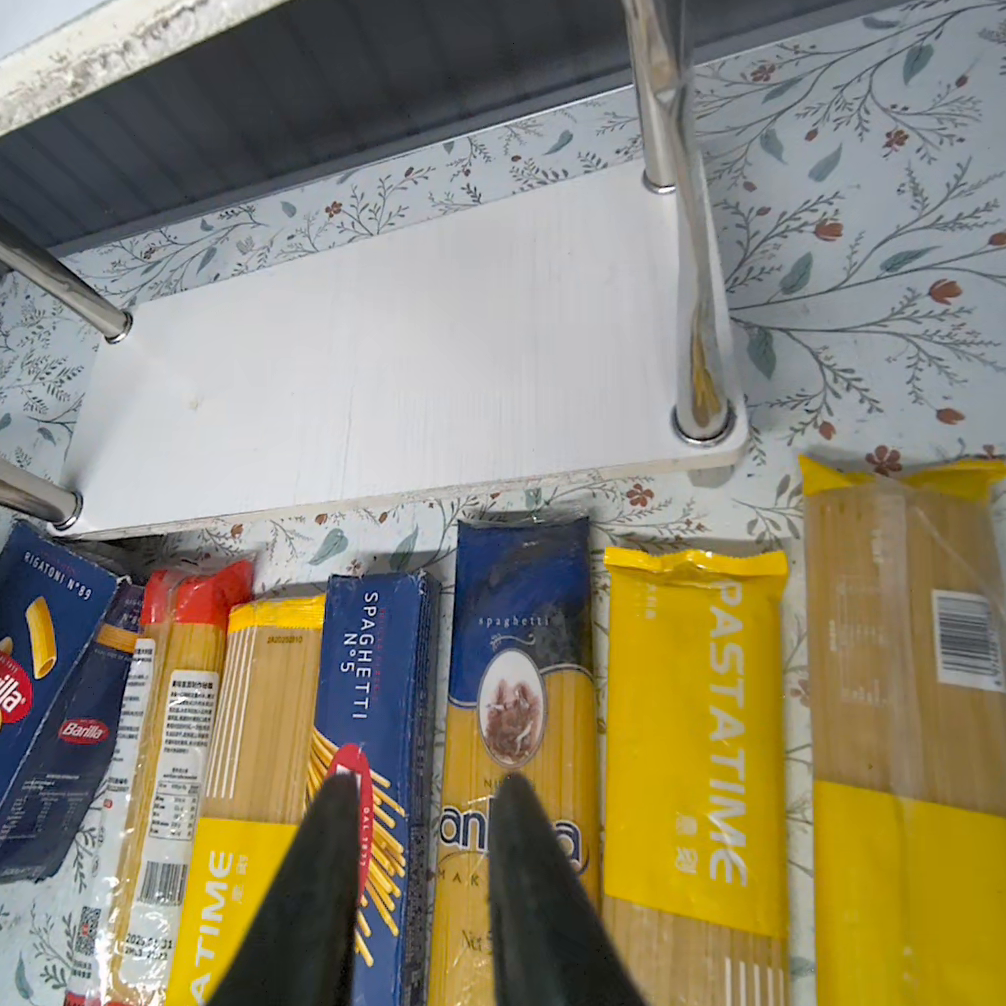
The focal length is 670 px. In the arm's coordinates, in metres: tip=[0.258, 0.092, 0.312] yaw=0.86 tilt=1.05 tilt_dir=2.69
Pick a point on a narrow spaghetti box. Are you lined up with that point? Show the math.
Narrow spaghetti box: at (372, 665)
Spot straight below the gripper: (658, 830)
Error right in the image ≈ -0.146 m
Error up in the image ≈ 0.081 m
Image right, in the arm's axes = (cos(yaw), sin(yaw)) = (cos(0.86), sin(0.86)) = (0.652, 0.758)
Image up, in the arm's axes = (-sin(yaw), cos(yaw)) = (-0.758, 0.652)
Move = error right * image right + error up * image up = -0.146 * (0.652, 0.758) + 0.081 * (-0.758, 0.652) = (-0.157, -0.058) m
Target = tip + move = (0.258, 0.092) + (-0.157, -0.058) = (0.101, 0.034) m
Distance to move = sqrt((-0.157)^2 + (-0.058)^2) = 0.167 m
Lined up (within 0.02 m)? 0.167 >= 0.02, so no
